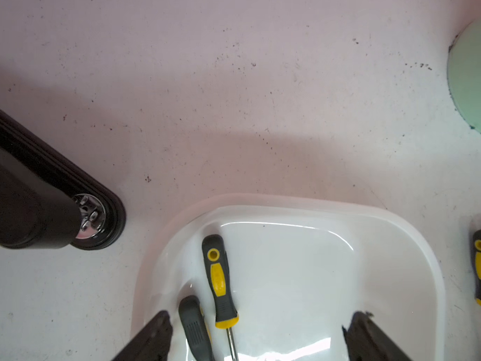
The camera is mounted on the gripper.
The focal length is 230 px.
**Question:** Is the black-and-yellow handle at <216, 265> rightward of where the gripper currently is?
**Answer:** Nope.

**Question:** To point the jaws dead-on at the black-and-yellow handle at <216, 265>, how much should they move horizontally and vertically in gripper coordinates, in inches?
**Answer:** left by 1.1, then down by 1.1

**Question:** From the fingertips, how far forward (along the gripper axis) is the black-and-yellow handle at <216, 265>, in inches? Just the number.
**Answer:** 2.4

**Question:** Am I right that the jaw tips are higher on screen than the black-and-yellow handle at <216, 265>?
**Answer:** Nope.

